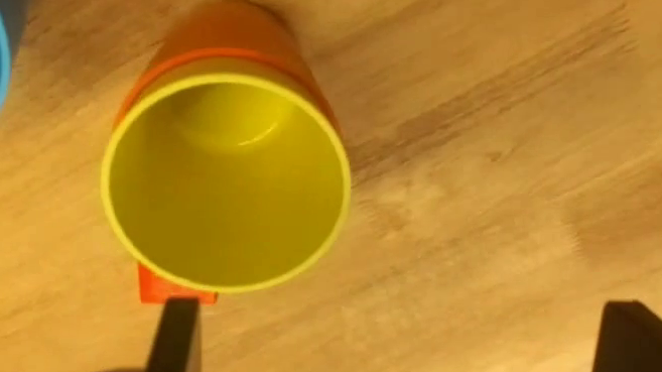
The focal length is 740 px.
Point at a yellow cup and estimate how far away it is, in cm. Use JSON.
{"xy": [225, 164], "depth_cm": 30.5}
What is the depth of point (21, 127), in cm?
33.3
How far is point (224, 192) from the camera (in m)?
0.288
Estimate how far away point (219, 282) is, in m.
0.251
